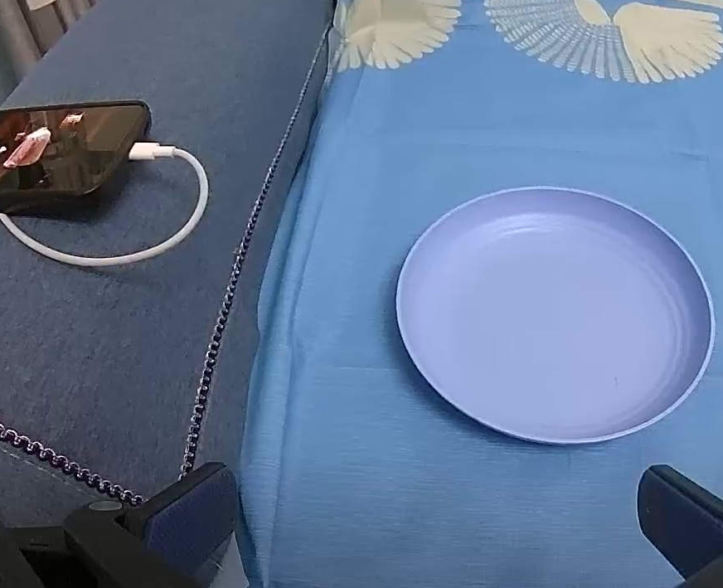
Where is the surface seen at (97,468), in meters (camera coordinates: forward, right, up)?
(0.243, -0.117, -0.074)

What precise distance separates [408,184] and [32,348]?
0.319m

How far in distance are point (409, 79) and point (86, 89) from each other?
1.080 ft

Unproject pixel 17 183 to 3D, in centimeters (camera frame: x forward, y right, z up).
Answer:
(27.1, -17.4, 5.6)

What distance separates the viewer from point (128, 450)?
26.1 centimetres

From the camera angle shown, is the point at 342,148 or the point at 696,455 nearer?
the point at 696,455

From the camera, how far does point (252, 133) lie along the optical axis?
423mm

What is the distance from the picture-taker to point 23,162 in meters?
0.283

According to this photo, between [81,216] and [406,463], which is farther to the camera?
[406,463]

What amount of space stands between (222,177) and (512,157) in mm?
244

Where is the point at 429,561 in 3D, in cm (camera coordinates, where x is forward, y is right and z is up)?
(30.0, 3.3, -14.0)

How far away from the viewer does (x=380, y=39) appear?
0.628m

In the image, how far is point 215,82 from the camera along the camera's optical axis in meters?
0.387

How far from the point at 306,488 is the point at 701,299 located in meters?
0.269

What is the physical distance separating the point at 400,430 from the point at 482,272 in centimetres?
12.3

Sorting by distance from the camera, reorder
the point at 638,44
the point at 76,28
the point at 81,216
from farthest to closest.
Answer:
the point at 638,44 > the point at 76,28 > the point at 81,216

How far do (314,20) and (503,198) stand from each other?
27.8 centimetres

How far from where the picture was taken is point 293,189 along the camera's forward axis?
0.489 metres

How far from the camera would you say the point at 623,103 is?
517mm

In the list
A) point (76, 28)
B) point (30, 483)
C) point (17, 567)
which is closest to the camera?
point (17, 567)

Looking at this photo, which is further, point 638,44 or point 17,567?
point 638,44

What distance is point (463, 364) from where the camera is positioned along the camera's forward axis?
14.29 inches

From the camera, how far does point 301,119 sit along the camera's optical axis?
0.519 meters
